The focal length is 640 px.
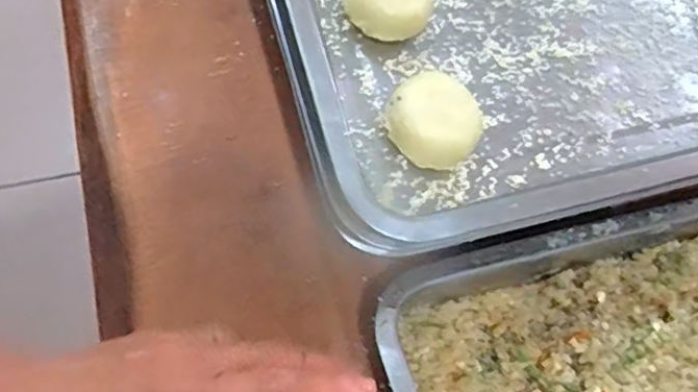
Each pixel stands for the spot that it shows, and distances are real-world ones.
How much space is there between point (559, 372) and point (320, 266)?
0.493 feet

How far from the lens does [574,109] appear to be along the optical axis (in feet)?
1.298

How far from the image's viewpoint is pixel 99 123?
40.3 cm

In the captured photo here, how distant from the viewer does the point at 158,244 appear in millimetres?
380

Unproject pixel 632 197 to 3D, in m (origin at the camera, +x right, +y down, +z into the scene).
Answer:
(0.178, 0.001, 0.400)

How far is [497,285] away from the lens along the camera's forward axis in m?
0.386

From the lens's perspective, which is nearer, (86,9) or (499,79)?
(499,79)

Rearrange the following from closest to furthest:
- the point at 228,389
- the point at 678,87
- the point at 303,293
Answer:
the point at 228,389 → the point at 303,293 → the point at 678,87

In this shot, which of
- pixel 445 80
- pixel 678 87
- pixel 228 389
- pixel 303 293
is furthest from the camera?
pixel 678 87

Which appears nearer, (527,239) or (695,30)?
(527,239)

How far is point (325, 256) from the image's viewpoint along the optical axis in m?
0.394

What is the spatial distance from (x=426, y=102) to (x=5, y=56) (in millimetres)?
1099

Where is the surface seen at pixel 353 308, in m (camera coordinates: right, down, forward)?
(0.003, 0.067, 0.383)

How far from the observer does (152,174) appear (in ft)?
1.305

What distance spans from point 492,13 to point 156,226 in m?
0.251

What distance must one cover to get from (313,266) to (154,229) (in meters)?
0.097

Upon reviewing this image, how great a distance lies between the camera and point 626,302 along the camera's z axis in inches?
15.12

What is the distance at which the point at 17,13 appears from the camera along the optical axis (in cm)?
120.1

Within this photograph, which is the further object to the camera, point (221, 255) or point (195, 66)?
point (195, 66)

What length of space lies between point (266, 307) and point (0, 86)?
1033 millimetres

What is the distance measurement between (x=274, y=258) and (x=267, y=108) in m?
0.106

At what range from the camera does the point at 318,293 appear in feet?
1.259

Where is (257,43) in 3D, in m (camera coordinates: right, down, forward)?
(-0.064, -0.107, 0.450)
